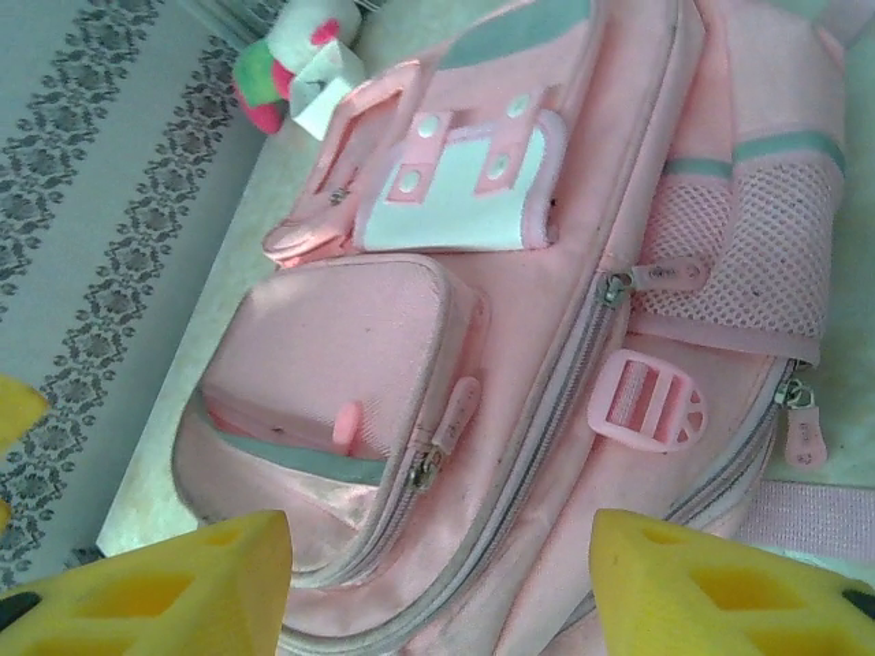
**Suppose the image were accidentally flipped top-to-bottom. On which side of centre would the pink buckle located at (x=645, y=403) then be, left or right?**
right

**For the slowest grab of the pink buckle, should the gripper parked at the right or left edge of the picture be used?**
left

